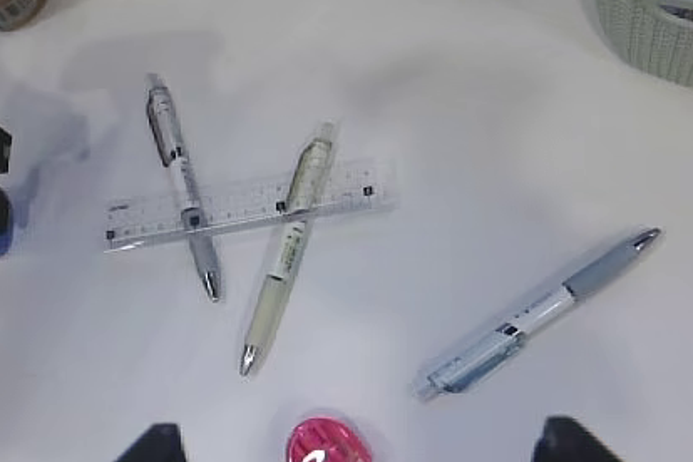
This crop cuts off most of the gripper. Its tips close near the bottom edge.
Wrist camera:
Gripper needs to face the pink pencil sharpener. What's the shift across and up/down in millimetres?
Answer:
Left: 9 mm / down: 180 mm
what depth is the pink pencil sharpener at
Report lengths in millimetres.
Answer:
404 mm
